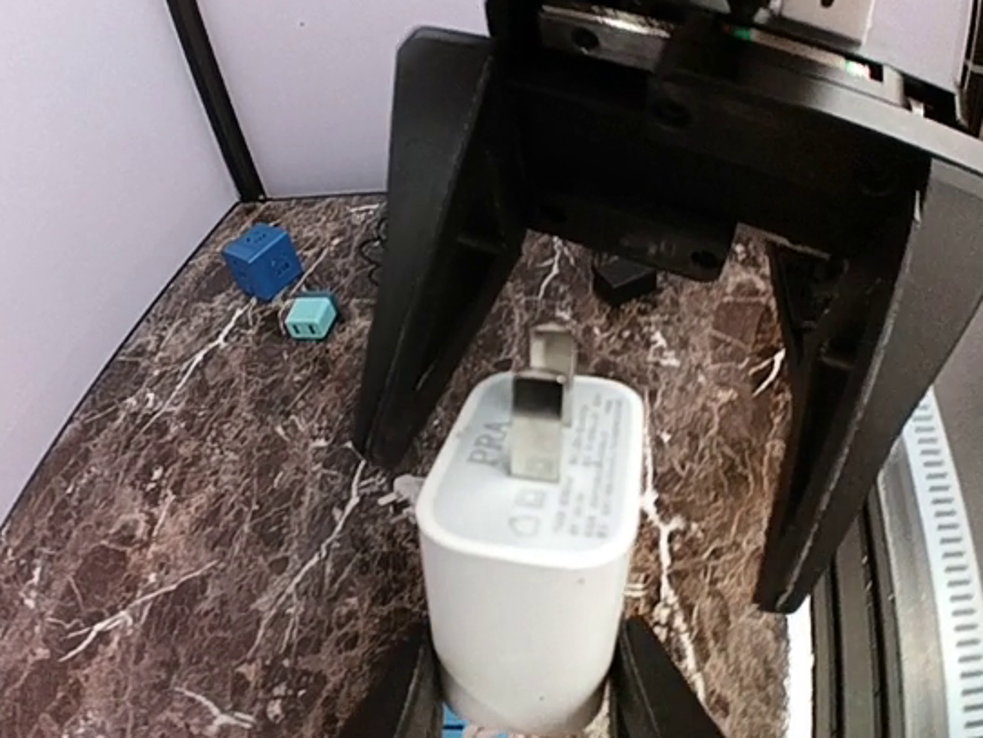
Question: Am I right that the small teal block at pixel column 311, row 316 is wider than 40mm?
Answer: yes

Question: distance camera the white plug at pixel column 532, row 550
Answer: approx. 67mm

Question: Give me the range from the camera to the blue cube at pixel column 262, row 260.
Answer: approx. 625mm

